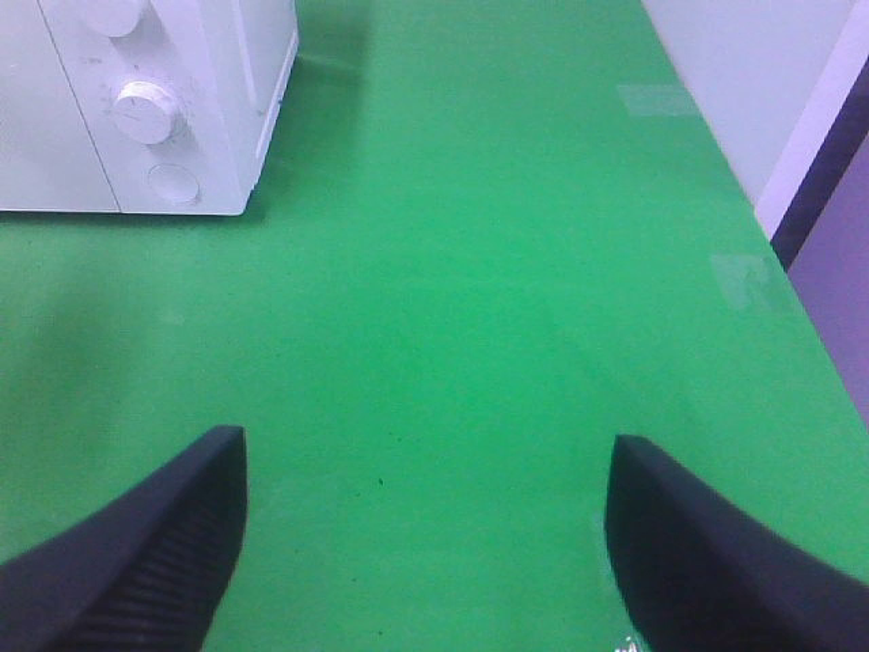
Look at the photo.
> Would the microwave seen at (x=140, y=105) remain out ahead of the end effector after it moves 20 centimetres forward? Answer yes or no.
Yes.
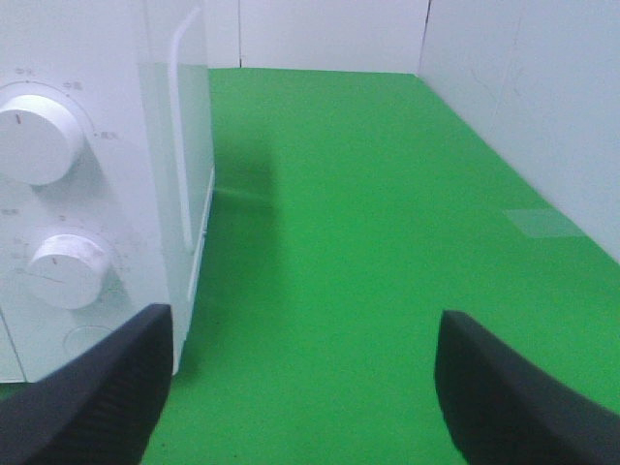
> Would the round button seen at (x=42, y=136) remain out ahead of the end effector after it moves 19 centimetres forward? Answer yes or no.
No.
